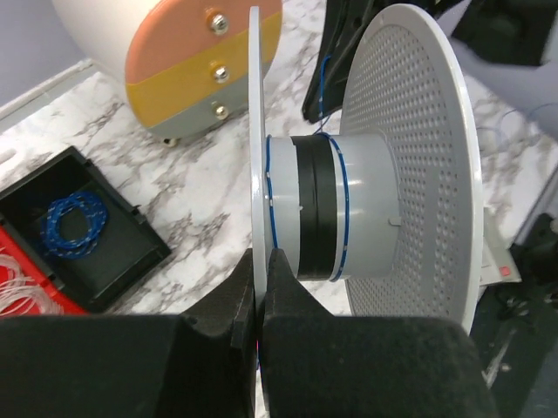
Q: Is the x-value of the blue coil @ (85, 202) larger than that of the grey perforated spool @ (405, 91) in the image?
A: No.
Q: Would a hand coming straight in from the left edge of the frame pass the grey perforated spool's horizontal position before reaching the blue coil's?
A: No.
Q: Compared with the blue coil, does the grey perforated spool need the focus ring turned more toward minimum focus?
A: Yes.
